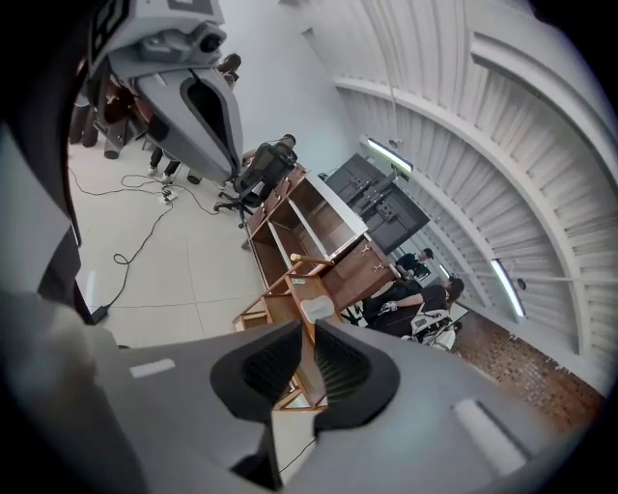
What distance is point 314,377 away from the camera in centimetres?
60.7

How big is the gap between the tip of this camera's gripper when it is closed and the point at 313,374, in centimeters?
79.9

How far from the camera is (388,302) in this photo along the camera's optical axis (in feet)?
4.861

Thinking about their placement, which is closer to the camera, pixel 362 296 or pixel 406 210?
pixel 362 296

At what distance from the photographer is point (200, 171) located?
9.7 cm

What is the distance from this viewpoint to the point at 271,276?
133.3 cm

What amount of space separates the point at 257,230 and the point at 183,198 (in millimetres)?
954

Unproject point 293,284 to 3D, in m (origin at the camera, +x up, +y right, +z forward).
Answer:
(-0.176, -0.079, 0.680)

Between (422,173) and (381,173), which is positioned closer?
(381,173)

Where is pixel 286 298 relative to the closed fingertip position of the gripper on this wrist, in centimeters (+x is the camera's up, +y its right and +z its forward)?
(-27.4, -14.1, 78.7)

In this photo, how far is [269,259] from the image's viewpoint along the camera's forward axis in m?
1.489

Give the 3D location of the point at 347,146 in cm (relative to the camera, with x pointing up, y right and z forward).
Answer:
(266.5, 98.6, 332.3)

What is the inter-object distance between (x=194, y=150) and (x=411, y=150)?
353.2cm

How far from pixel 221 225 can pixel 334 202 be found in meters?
1.306

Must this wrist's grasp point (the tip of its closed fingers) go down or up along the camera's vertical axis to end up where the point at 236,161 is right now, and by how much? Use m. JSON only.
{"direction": "up", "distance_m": 0.127}

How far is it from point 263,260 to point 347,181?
1.337m

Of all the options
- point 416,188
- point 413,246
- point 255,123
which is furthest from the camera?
point 413,246

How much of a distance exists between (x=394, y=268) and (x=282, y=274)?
106.3cm

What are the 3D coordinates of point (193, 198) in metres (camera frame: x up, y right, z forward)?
(0.578, -1.363, 1.402)

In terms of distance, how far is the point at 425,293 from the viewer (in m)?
1.245

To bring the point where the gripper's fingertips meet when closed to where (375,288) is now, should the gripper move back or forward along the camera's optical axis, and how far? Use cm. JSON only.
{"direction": "forward", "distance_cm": 71.4}

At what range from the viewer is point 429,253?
2.161 metres

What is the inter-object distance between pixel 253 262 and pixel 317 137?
3005mm

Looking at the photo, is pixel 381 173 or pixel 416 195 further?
pixel 416 195

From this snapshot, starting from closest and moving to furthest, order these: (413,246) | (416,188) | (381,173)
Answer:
(381,173)
(416,188)
(413,246)

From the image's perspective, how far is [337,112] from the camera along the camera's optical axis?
250.4 centimetres

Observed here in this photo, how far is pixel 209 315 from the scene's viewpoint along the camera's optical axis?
2.752ft
